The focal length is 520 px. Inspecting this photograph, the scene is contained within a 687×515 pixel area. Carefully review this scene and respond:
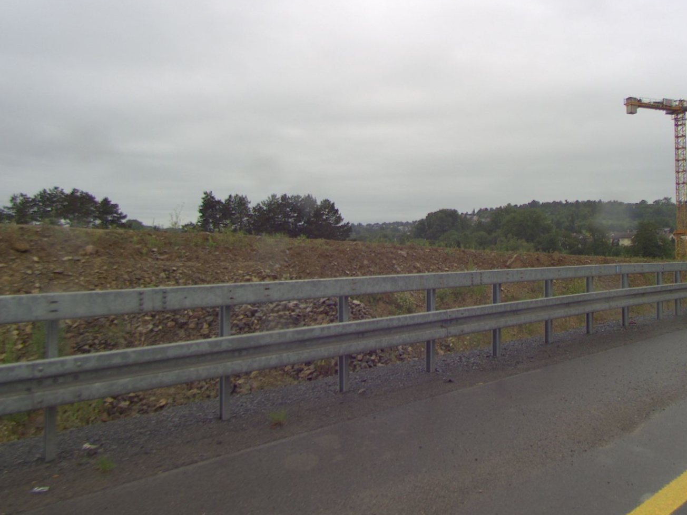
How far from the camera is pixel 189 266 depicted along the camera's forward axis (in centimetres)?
1165

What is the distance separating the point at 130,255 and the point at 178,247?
1420 millimetres

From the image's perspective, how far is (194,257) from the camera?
12211 mm

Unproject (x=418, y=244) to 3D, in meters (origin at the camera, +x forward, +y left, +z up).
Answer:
(18.13, -2.62, 0.46)

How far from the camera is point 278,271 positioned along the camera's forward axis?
12.7 metres

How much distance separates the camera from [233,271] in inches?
477

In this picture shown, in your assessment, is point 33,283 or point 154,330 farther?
point 33,283

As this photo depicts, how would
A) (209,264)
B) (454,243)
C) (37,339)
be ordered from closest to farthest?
(37,339)
(209,264)
(454,243)

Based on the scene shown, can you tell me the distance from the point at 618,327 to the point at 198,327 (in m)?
7.26

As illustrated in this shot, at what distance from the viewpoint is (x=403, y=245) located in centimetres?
1740

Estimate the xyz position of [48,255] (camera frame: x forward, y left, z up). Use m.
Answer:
(10.20, 5.48, 0.05)

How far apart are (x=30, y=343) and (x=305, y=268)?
6.32m

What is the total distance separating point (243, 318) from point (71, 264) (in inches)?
149

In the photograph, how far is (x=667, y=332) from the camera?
27.6 feet

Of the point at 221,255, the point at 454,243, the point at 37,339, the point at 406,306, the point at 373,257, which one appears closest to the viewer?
the point at 37,339

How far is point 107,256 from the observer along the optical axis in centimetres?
1083

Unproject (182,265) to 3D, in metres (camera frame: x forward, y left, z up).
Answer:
(11.59, 3.46, -0.15)

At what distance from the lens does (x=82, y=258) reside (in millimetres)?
10479

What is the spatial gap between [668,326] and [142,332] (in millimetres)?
9139

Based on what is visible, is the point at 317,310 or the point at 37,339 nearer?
the point at 37,339

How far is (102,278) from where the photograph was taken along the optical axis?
10.2 meters

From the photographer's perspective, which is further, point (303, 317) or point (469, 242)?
point (469, 242)

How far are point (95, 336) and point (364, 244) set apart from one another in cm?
913
